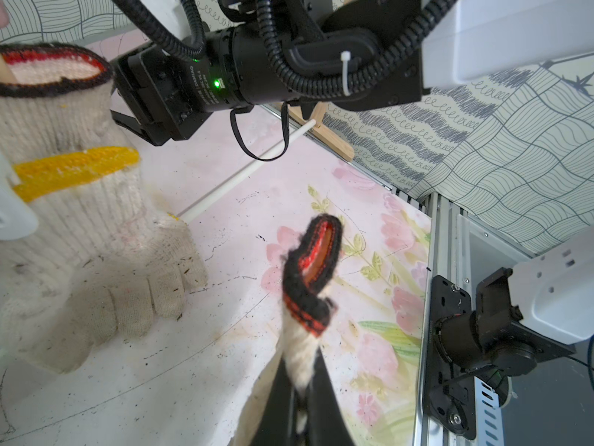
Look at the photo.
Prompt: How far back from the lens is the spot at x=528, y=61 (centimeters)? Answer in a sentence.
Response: The depth is 12.4 cm.

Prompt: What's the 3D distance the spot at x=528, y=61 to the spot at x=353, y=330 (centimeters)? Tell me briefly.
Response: approx 30.7 cm

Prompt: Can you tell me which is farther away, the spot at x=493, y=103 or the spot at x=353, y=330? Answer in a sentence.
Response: The spot at x=493, y=103 is the more distant one.

